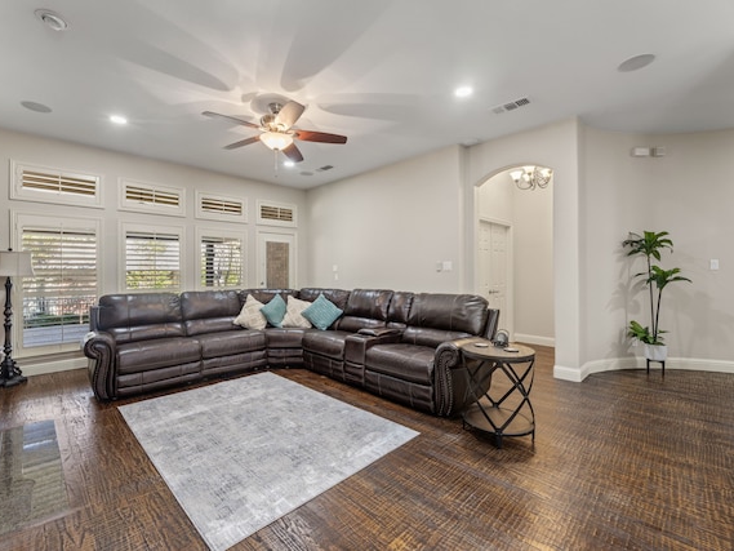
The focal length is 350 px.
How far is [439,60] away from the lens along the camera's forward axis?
2801mm

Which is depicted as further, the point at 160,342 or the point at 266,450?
the point at 160,342

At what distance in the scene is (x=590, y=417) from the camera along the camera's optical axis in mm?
3094

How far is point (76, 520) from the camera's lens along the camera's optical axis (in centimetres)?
173

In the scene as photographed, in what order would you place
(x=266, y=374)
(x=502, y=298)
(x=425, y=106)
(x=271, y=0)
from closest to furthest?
1. (x=271, y=0)
2. (x=425, y=106)
3. (x=266, y=374)
4. (x=502, y=298)

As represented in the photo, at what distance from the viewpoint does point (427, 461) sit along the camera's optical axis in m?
2.35

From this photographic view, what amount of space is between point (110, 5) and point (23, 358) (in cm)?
418

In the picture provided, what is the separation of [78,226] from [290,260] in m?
3.34

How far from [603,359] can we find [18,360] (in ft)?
23.5

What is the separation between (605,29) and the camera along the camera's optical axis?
2.52 metres

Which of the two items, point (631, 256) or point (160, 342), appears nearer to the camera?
point (160, 342)

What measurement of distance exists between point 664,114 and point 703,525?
13.3ft

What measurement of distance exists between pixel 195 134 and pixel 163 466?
144 inches

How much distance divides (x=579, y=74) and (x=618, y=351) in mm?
3388

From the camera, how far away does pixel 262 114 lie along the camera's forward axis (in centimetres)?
361

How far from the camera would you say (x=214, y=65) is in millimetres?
2772

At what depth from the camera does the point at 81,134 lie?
13.5ft

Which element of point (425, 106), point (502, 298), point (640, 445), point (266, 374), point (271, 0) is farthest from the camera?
point (502, 298)

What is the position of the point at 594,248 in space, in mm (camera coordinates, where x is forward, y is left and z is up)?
(4480, -2826, 339)

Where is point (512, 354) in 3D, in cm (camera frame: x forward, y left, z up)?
(266, -108, -59)

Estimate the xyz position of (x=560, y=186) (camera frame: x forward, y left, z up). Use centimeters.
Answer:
(415, -224, 104)

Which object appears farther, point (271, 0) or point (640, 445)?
point (640, 445)

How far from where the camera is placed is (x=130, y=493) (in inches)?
77.1
